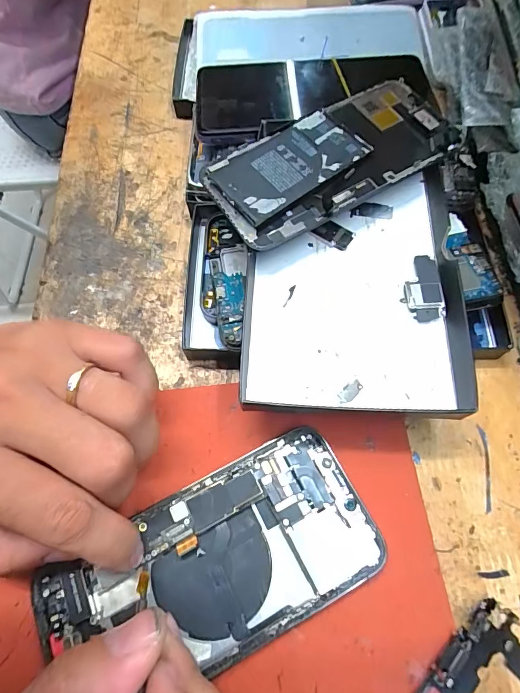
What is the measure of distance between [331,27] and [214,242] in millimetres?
188

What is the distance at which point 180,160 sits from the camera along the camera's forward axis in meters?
0.29

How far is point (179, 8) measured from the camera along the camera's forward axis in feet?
1.18

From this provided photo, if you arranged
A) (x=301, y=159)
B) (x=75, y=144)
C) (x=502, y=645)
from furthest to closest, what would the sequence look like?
(x=75, y=144), (x=301, y=159), (x=502, y=645)

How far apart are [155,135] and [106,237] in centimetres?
9.7

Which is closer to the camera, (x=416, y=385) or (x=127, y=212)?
(x=416, y=385)

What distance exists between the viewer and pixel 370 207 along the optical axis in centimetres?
22.6

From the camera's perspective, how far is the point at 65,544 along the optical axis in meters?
0.14

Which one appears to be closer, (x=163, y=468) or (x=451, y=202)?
(x=163, y=468)

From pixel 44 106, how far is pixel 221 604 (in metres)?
0.68

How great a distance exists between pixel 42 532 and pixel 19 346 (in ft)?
0.24

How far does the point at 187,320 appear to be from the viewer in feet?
0.79

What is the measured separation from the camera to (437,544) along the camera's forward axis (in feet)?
0.61

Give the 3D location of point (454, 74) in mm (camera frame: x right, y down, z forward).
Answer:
(125, -174, 254)

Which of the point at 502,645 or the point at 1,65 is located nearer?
the point at 502,645

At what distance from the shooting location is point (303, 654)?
0.17 m

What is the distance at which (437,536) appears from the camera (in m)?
0.19

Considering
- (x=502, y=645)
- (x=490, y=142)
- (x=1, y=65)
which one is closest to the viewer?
(x=502, y=645)

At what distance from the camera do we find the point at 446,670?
0.526ft

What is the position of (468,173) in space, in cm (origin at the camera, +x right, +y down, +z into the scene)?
(12.8, -10.6, 24.3)

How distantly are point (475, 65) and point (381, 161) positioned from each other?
3.34 inches

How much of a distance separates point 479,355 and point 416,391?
0.07m

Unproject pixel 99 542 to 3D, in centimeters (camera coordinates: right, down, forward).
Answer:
(-6.1, 7.5, 15.1)
